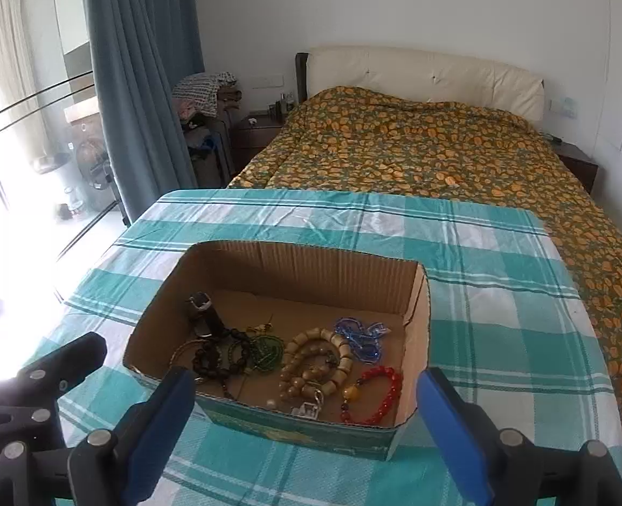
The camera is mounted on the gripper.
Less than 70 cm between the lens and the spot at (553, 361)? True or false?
True
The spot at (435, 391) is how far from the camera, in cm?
10.6 cm from the camera.
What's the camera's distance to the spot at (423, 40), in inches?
72.0 in, roughly.
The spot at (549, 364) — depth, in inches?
I'd say 12.6 in.
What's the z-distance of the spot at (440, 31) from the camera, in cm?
It's roughly 175.2 cm from the lens.
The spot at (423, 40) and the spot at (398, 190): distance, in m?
They're about 1.399 m apart.
